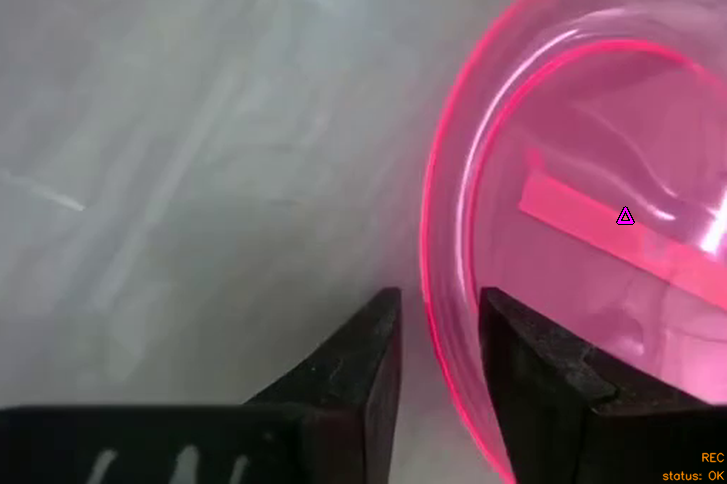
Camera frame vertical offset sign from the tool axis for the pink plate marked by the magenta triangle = up
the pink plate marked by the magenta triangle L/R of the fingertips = right
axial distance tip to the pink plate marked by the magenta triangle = 2.7 centimeters
